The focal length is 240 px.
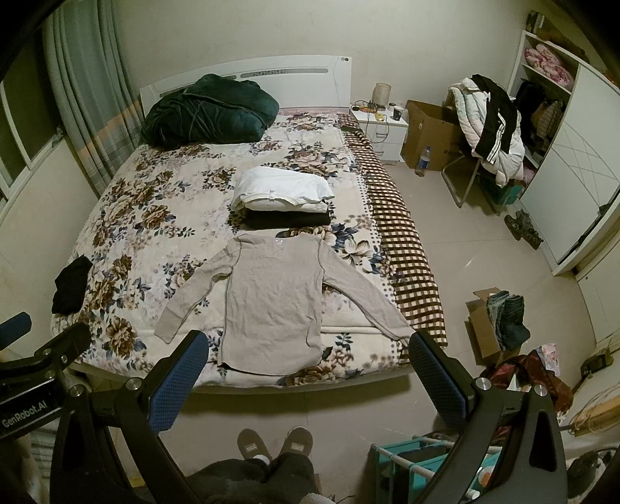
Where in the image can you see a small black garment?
[71,285]

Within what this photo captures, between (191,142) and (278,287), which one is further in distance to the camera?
(191,142)

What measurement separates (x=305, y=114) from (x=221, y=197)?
1.05 m

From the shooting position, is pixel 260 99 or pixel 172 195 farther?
pixel 260 99

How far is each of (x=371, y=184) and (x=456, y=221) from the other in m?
1.11

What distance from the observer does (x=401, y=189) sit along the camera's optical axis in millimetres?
1828

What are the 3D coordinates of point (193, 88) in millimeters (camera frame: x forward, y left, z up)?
(1140, 770, 1171)

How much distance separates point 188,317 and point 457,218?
2.00 metres

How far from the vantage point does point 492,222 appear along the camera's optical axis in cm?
171.2

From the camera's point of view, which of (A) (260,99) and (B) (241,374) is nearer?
(B) (241,374)

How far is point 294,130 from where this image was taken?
54.63 inches

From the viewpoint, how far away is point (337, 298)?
0.74m

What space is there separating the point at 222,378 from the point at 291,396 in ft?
1.56

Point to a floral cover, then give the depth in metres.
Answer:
(155,209), 0.952 metres

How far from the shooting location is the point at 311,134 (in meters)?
1.35

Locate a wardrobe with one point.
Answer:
(573, 175)

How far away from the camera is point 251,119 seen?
1252 millimetres

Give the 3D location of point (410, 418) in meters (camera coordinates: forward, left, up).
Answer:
(0.898, -0.491, -0.751)

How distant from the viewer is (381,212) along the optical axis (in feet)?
3.09

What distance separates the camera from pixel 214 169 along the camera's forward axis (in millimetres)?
1119

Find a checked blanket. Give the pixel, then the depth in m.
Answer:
[403,248], 0.840 m

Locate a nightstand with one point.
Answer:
(381,128)
